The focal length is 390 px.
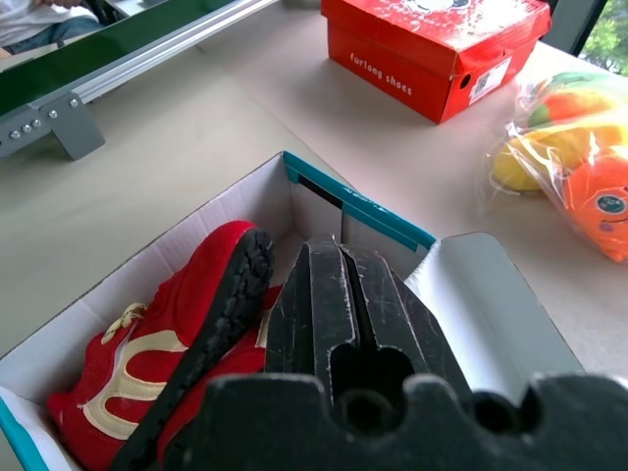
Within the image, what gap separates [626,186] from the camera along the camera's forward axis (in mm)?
275

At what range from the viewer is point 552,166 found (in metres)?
0.305

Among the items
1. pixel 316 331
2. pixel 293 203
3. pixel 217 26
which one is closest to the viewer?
pixel 316 331

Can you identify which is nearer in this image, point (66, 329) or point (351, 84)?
point (66, 329)

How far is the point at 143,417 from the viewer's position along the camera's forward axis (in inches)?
7.11

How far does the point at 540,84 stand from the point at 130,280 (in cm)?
41.4

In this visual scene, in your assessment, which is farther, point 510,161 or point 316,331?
point 510,161

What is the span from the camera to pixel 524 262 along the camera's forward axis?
30.5cm

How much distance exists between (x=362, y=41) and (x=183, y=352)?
0.402m

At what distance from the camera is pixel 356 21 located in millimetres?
430

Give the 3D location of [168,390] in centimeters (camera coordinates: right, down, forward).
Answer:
(-6.6, 7.3, 18.1)

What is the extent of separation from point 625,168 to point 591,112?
7.0cm

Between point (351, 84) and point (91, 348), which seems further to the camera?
point (351, 84)

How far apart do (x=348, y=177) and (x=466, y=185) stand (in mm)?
112

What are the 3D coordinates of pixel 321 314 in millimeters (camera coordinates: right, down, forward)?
(2, 14, 67)

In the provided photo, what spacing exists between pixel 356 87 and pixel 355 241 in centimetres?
28.9

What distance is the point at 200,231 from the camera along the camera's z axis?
9.67 inches

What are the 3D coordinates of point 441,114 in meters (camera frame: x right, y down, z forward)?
(0.141, -0.129, 0.411)

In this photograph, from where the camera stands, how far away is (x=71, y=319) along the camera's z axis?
0.670 feet

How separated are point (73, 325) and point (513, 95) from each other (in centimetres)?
48.5

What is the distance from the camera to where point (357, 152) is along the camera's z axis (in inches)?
16.13

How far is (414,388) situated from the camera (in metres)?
0.058

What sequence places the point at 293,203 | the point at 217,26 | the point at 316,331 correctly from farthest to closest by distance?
the point at 217,26 > the point at 293,203 > the point at 316,331
